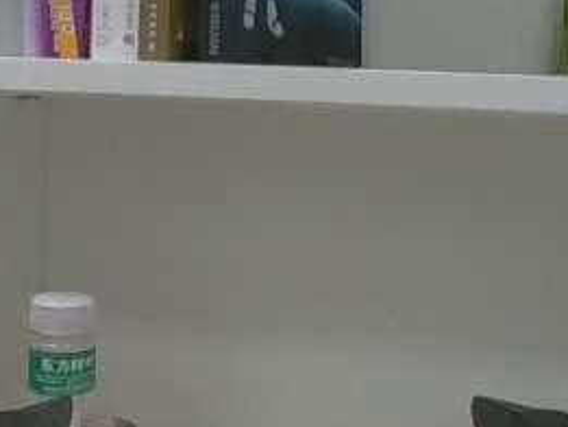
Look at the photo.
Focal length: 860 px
In this photo, does the point at x=560, y=142 lie less than 50 cm from the point the shot was taken from?
1) No
2) Yes
1) No
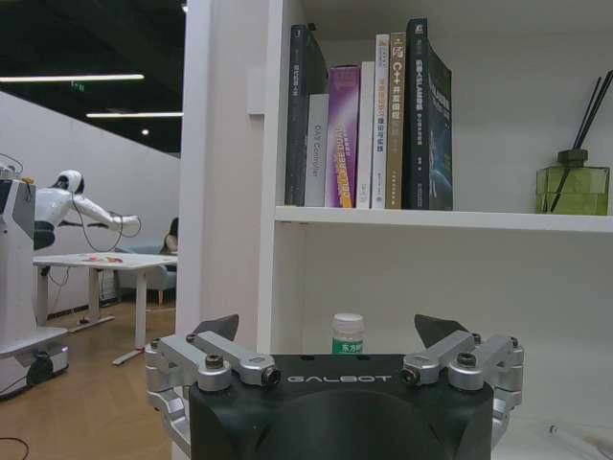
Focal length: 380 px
In this photo, does the point at x=8, y=317 lie less than 500 cm from the point the shot was taken from?
1) No
2) Yes
2) Yes
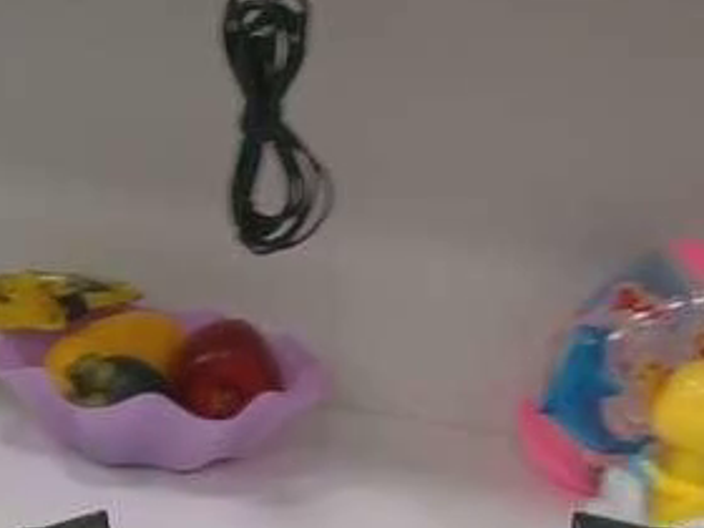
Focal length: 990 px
In this photo, does the point at x=272, y=300 lie less than 40 cm from the point the shot was taken from?
1) Yes
2) No
2) No
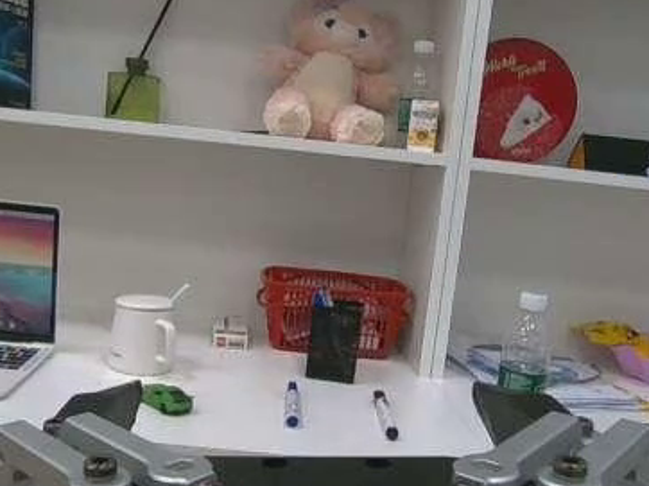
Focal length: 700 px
In this photo, does the point at x=436, y=370 lie less than 270 cm from the point the shot was taken from?
1) No
2) Yes
2) Yes
